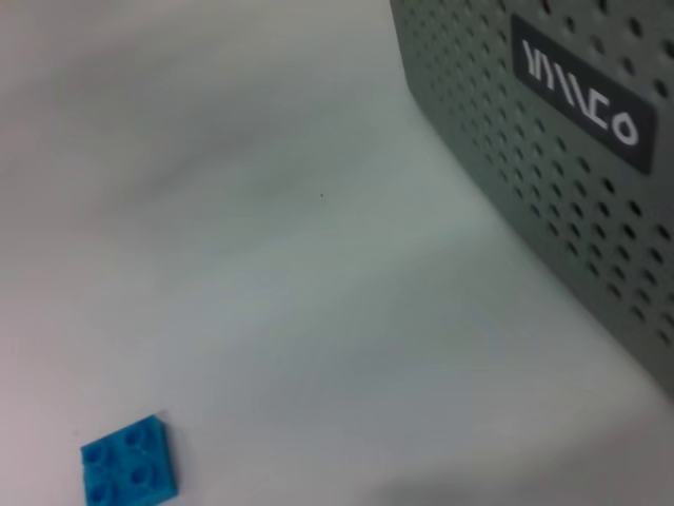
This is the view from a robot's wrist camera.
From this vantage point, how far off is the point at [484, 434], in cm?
around 22.5 cm
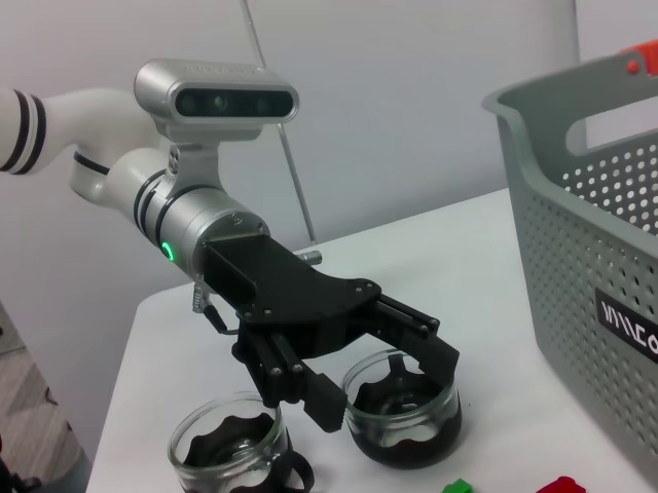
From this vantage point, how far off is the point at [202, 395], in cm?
around 53.3 cm
